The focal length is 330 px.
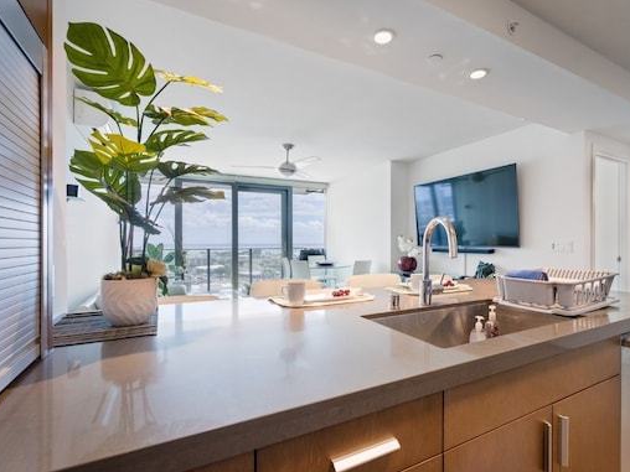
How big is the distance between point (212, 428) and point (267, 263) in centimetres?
630

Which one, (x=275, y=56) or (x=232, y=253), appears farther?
(x=232, y=253)

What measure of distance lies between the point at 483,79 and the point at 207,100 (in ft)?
7.46

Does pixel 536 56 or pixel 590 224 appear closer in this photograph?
pixel 536 56

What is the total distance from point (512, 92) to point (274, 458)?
2.68m

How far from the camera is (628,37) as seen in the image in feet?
6.43

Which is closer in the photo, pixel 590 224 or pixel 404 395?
pixel 404 395

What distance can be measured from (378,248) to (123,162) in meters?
4.70

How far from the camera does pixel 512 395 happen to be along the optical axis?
78 cm

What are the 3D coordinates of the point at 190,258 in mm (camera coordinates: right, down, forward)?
(-2245, 415, 6291)

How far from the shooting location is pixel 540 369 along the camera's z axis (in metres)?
0.83

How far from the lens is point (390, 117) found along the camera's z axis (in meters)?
3.38

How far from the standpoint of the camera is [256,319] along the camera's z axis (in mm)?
1153

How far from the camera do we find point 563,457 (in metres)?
0.85

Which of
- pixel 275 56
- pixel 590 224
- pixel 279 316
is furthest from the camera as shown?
pixel 590 224

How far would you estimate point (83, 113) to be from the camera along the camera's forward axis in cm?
222

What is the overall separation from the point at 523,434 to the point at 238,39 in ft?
7.85

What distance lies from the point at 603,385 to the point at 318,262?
5.11 m

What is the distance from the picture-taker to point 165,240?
608cm

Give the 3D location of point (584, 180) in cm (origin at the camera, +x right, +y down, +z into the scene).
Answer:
(266, -55, 306)

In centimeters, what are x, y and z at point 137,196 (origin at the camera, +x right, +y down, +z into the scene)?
(-54, -12, 107)

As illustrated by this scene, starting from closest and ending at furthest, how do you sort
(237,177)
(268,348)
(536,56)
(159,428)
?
(159,428), (268,348), (536,56), (237,177)

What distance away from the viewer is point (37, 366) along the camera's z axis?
75cm
